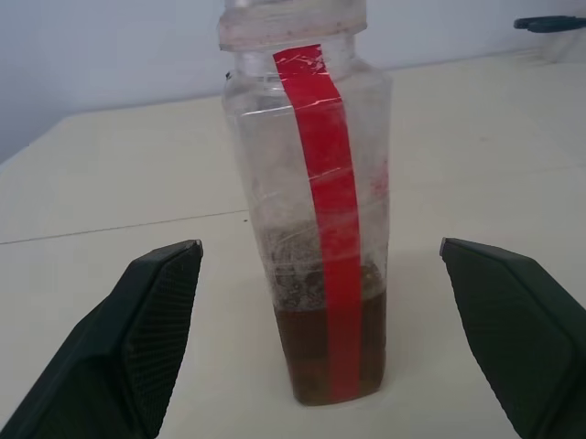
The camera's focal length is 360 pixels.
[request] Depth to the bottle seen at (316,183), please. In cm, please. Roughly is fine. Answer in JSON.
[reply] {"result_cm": 10}
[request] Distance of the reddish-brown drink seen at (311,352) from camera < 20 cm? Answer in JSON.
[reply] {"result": true}
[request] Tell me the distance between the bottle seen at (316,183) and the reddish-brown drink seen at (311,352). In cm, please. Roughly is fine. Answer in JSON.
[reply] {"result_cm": 7}
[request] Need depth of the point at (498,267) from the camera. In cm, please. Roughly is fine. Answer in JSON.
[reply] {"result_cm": 8}
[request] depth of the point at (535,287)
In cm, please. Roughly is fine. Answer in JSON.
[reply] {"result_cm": 7}
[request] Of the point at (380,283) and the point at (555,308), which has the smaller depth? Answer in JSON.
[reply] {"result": "point at (555,308)"}
